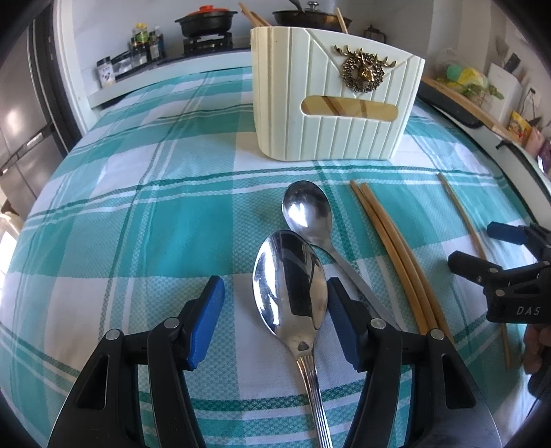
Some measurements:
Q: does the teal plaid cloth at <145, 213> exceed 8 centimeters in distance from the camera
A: Yes.
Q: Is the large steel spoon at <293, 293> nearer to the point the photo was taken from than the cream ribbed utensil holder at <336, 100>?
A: Yes.
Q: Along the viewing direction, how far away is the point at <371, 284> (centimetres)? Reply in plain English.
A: Roughly 12.2 centimeters from the viewpoint.
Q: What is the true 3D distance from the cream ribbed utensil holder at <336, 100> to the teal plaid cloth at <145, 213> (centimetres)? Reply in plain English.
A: It comes to 18.5 centimeters.
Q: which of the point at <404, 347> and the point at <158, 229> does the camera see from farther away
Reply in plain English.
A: The point at <158, 229> is farther.
